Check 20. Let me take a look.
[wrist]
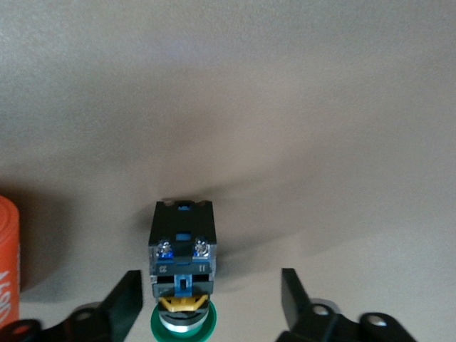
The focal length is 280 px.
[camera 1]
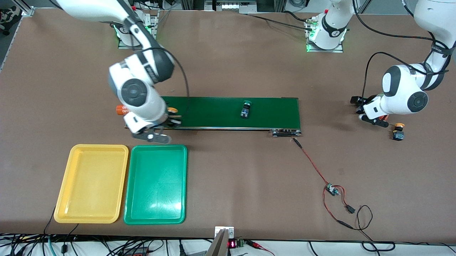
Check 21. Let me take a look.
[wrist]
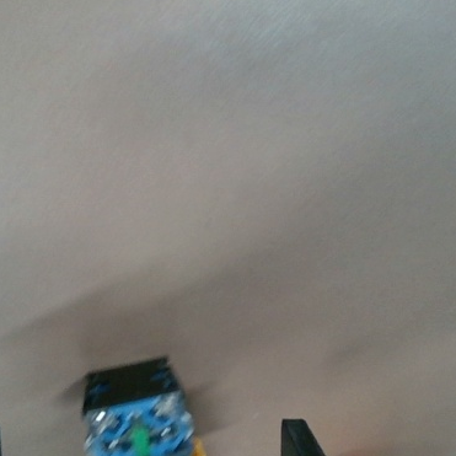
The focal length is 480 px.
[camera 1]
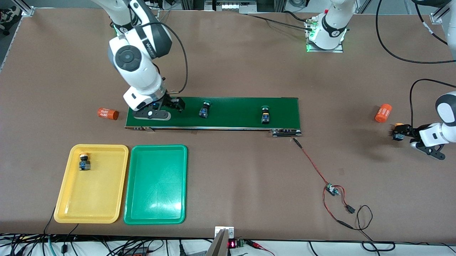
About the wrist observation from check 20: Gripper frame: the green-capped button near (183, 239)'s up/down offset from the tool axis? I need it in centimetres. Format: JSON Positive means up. {"up_cm": 3.7}
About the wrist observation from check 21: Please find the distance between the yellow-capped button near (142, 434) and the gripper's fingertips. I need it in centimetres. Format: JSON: {"value_cm": 0.4}
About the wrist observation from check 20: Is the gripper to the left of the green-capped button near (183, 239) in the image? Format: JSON {"value": false}
